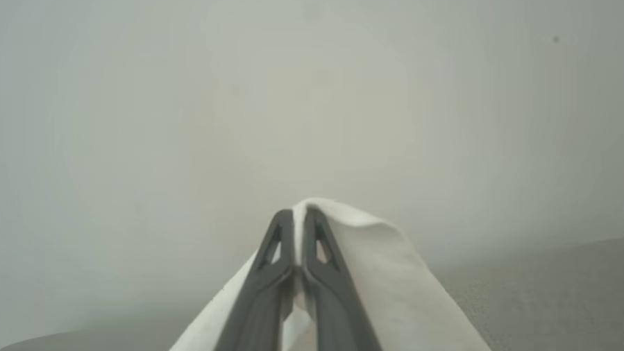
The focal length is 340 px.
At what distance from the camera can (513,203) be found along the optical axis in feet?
1.52

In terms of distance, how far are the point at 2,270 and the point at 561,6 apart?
94.2cm

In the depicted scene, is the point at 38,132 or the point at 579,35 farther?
the point at 38,132

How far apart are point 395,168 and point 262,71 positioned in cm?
21.8

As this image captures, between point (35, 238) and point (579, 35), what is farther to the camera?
point (35, 238)

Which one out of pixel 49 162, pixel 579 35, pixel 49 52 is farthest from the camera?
pixel 49 162

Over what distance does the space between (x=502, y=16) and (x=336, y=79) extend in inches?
7.75

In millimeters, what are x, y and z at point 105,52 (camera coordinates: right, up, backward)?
(-275, 164, -449)

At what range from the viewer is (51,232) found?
55.4cm

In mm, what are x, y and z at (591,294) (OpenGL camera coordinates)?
(239, -102, -282)

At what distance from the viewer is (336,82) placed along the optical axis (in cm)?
43.0

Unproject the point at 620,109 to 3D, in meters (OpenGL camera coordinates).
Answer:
(0.371, 0.080, -0.398)

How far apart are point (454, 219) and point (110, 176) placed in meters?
0.52

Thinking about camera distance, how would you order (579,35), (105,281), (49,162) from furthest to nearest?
(105,281) > (49,162) > (579,35)

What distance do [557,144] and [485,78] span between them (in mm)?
130

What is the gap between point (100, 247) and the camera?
1.824 feet

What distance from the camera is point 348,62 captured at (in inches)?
16.49

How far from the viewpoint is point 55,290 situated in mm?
602

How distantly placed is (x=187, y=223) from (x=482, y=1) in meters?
0.49

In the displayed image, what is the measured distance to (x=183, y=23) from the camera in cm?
42.5

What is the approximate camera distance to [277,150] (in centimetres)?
47.0

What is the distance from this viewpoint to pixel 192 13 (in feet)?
1.37
